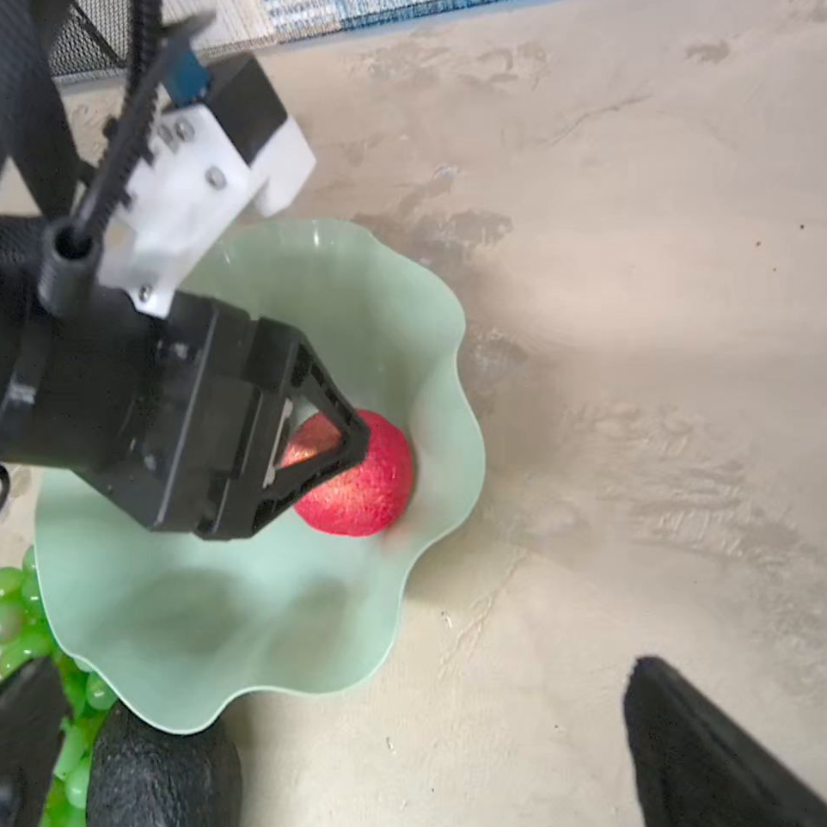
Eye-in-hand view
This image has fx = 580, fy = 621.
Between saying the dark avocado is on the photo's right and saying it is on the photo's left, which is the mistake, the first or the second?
the first
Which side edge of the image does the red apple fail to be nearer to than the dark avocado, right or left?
left
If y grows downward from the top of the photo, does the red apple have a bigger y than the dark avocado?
no
